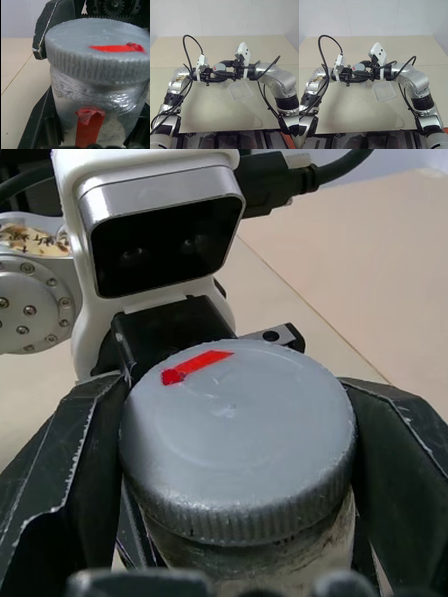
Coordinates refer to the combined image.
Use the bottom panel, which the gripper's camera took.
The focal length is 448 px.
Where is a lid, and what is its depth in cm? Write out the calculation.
Location: (236, 438)
Endpoints: (120, 442), (353, 442)
Span in pixels = 353 − 120 = 233 px
Real span ≈ 4.4 cm
Depth = focal length × real span / span in pixels = 448 × 4.4 / 233 = 8.5 cm
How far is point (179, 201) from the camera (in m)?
0.109
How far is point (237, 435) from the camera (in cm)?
8.4
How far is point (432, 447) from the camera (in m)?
0.066
